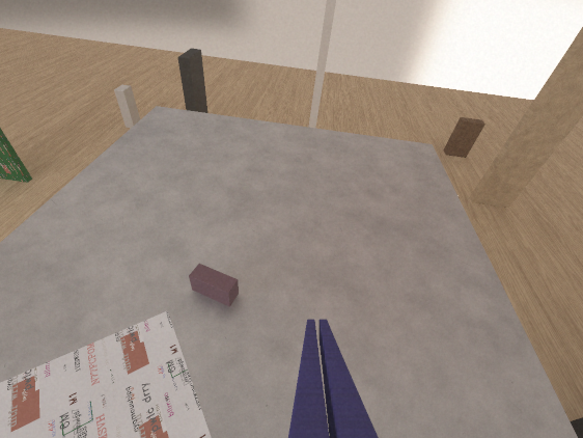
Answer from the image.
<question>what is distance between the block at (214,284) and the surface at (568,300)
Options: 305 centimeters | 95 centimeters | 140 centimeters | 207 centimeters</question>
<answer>207 centimeters</answer>
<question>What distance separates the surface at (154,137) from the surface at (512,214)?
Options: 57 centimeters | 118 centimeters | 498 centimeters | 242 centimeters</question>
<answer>242 centimeters</answer>
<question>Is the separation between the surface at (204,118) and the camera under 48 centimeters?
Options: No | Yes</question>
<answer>No</answer>
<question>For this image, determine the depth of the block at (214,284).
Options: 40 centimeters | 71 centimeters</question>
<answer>40 centimeters</answer>
